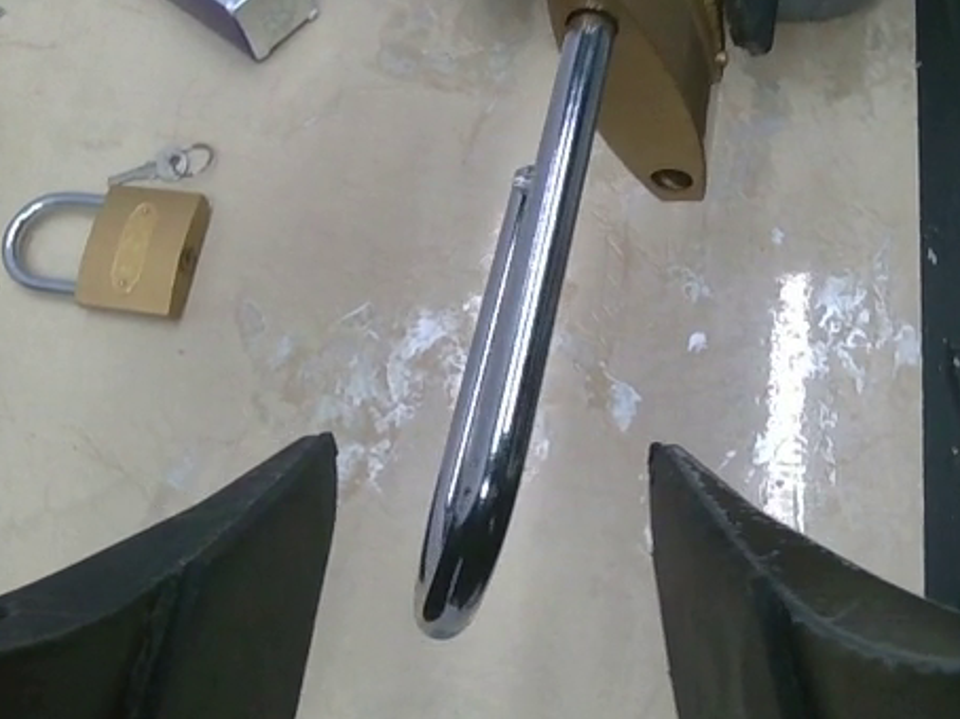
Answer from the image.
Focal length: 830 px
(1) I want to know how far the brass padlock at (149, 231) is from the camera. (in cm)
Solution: I'd estimate 41.2 cm.
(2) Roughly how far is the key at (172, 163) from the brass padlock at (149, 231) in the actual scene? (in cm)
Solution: 4.9 cm
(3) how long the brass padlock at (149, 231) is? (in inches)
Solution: 4.1 in or so.
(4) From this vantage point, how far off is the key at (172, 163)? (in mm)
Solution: It's about 440 mm away.
